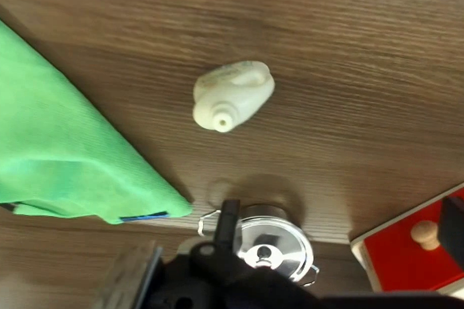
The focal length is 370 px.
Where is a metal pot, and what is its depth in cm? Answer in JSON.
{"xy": [272, 245], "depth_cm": 36.1}
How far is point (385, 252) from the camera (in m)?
0.358
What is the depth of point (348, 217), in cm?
38.6
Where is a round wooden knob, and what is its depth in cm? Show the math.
Location: (425, 228)
Opposite edges: (423, 221), (426, 249)
Size in pixels = √((426 − 423)² + (249 − 221)²) = 28 px
Real size ≈ 2.7 cm
Depth = focal length × real size ÷ size in pixels = 370 × 2.7 ÷ 28 = 35.7 cm
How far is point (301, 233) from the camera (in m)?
0.356
